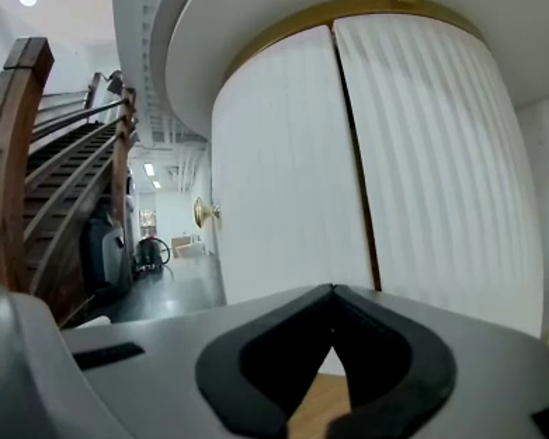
estimated depth of the spot at pixel [267, 223]	14cm.
the spot at pixel [267, 223] → the spot at pixel [186, 52] length	17cm.
depth reading for the spot at pixel [152, 150]	426cm.
the spot at pixel [155, 173] to the spot at pixel [152, 150] straight line	51cm.
the spot at pixel [382, 279] depth value	10cm.
